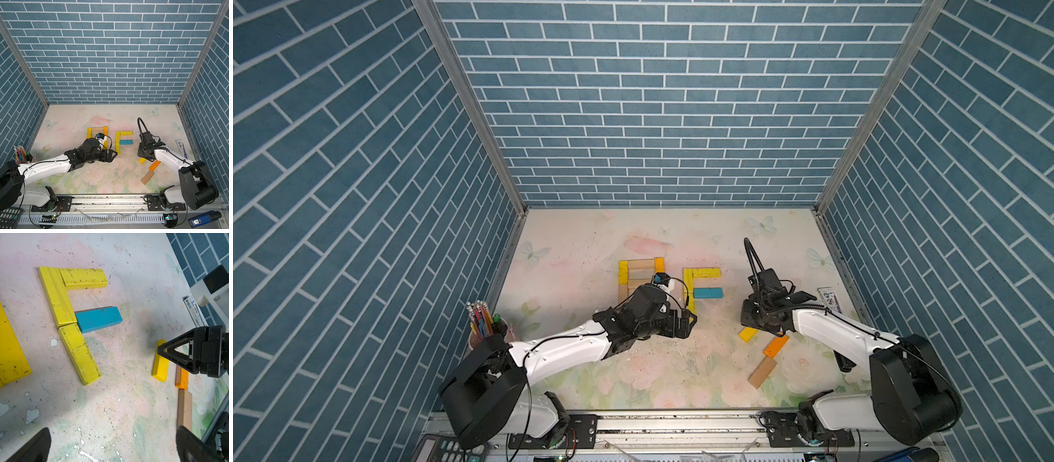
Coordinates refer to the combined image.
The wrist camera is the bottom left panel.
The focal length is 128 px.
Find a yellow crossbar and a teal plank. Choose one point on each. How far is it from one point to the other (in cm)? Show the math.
Yellow crossbar: pixel (83, 278), depth: about 22.7 cm
Teal plank: pixel (98, 319), depth: about 22.3 cm
Gap across the image: about 7.5 cm
Depth gap = 22.7 - 22.3 = 0.4 cm
Straight-line distance = sqrt(gap across the image^2 + depth gap^2) = sqrt(7.5^2 + 0.4^2) = 7.5 cm
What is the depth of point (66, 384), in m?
0.185
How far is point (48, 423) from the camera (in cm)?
16.3
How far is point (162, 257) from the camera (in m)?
0.435
